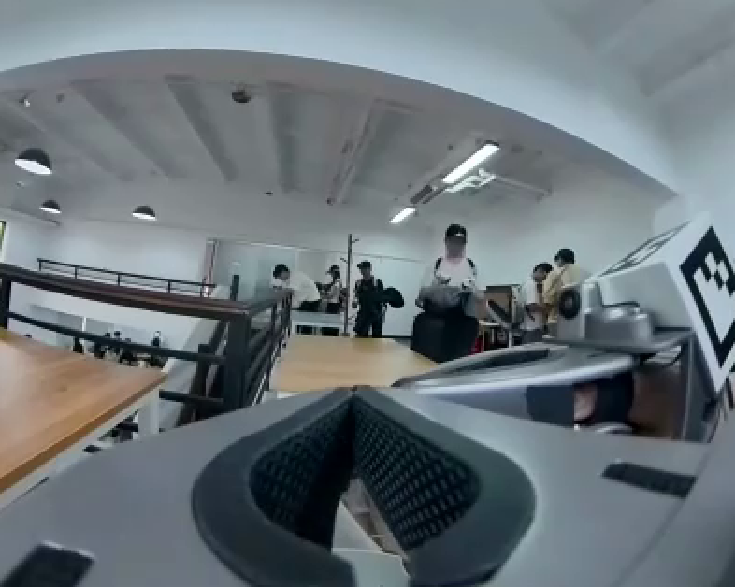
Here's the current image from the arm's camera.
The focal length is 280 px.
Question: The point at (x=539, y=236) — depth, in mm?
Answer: 3941

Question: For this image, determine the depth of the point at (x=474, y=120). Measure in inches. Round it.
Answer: 57

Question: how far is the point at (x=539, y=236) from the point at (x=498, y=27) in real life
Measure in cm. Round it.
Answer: 329

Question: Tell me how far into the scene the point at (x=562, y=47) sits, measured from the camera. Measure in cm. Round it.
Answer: 145

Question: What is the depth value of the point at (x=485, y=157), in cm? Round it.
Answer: 314

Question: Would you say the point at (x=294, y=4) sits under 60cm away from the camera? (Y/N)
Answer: N.

